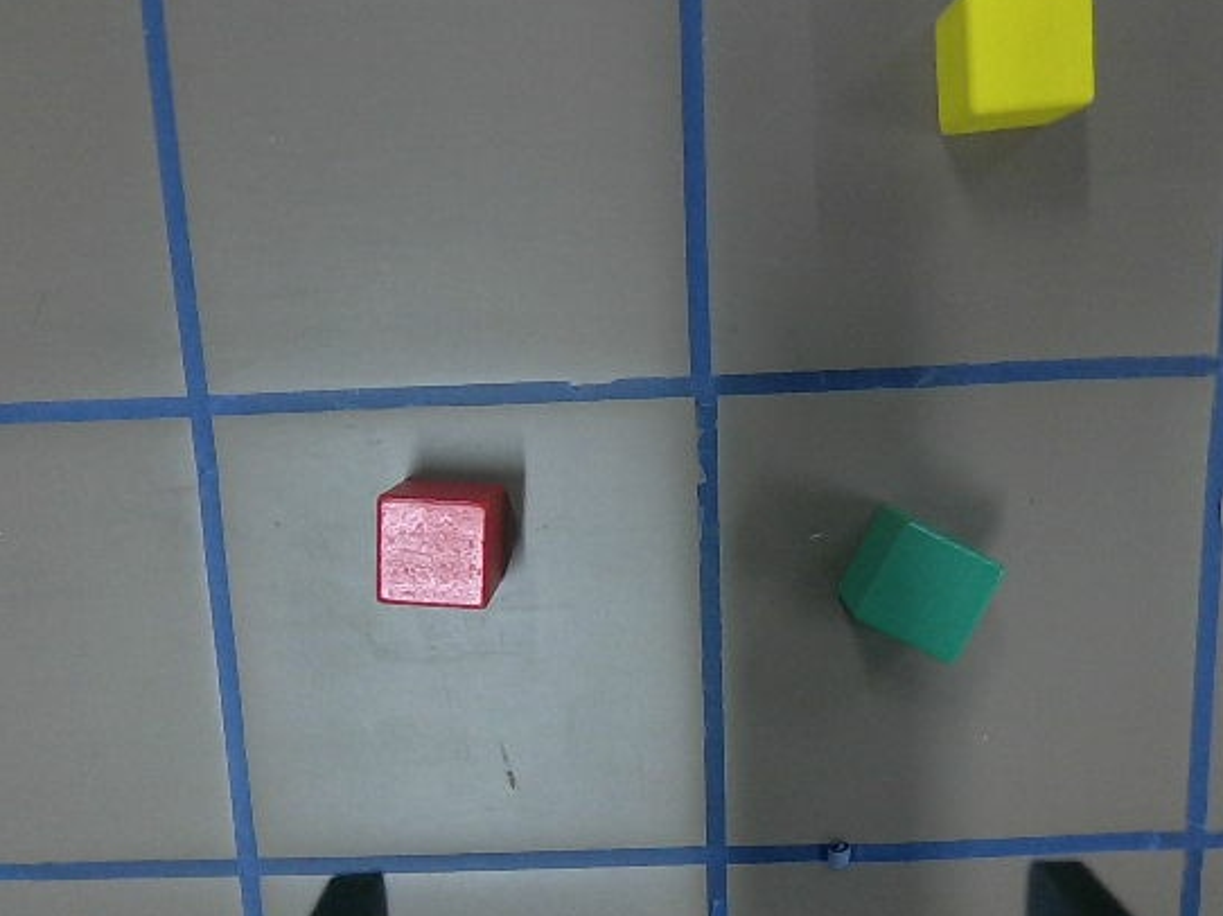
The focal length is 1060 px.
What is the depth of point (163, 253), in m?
0.49
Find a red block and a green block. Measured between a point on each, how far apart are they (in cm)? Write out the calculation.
Red block: at (443, 533), depth ≈ 45.6 cm
Green block: at (914, 583), depth ≈ 47.4 cm
Gap in the image plane ≈ 21.0 cm
Depth gap = 47.4 - 45.6 = 1.8 cm
Total distance = √(gap in the image plane² + depth gap²) = √(21.0² + 1.8²) = 21.1 cm
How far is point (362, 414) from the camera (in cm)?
50.5
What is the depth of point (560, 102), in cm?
46.7
